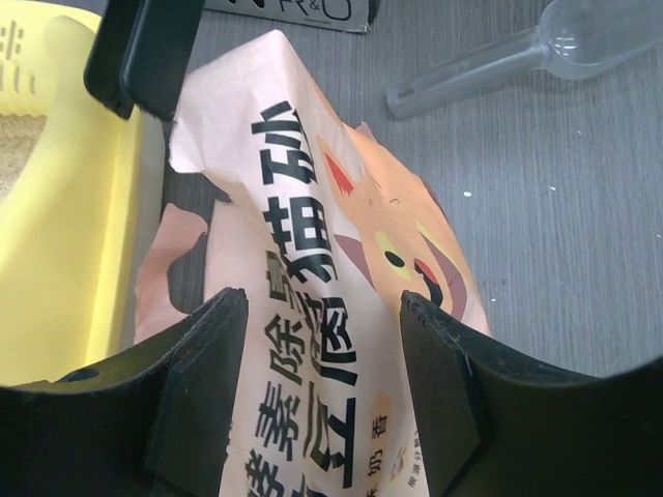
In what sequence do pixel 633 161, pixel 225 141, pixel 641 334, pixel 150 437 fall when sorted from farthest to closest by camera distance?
pixel 633 161, pixel 641 334, pixel 225 141, pixel 150 437

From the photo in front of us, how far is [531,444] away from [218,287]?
0.473 ft

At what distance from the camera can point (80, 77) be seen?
0.788ft

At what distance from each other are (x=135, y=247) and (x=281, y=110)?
16.9cm

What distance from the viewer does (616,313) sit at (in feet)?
0.919

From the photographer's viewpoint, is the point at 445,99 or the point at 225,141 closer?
the point at 225,141

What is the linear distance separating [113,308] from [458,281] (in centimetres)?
19.4

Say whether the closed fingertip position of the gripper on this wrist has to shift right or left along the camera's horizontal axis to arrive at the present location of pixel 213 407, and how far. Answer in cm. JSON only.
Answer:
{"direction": "left", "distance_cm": 2.8}

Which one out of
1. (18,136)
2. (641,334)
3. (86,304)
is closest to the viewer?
(86,304)

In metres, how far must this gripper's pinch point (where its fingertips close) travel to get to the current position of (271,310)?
0.020

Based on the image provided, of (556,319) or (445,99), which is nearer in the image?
(556,319)

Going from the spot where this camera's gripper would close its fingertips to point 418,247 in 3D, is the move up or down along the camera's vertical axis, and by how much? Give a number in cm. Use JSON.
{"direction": "up", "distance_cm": 2.0}

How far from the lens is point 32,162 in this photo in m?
0.213

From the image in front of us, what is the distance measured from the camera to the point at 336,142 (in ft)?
0.542

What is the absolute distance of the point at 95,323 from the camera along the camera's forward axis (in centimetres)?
23.3

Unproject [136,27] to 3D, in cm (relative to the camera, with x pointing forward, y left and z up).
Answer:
(11.7, 5.7, 6.5)

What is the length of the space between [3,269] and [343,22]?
11.52 inches

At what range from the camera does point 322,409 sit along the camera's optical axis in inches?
5.00

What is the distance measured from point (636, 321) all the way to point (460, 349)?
0.863ft

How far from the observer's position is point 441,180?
31.0 cm

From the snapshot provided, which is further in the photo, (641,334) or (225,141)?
(641,334)

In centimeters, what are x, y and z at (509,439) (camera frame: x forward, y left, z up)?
(6.3, -2.7, -2.9)

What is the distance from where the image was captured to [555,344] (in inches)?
11.05

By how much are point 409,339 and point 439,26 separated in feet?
0.983

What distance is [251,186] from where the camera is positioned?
0.128m

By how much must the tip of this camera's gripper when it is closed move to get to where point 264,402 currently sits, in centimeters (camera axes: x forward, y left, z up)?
(0.5, 2.2, -3.9)

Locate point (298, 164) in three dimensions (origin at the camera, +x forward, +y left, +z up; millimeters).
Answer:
(128, 11, 27)
